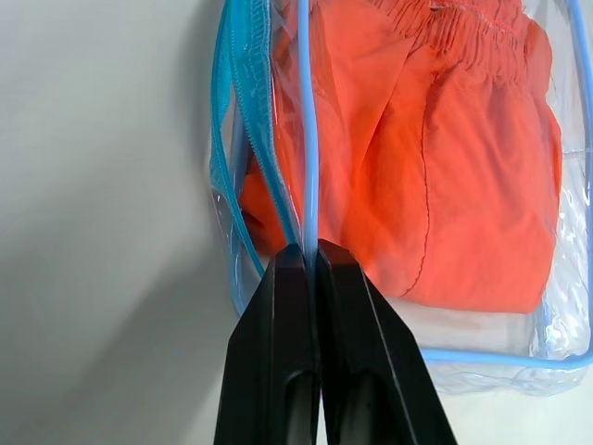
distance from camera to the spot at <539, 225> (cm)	15.6
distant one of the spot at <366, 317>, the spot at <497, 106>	spot at <497, 106>
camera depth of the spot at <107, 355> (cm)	8.9
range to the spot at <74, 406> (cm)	8.4
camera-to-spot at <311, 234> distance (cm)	9.1
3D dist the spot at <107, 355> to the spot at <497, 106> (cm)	17.3
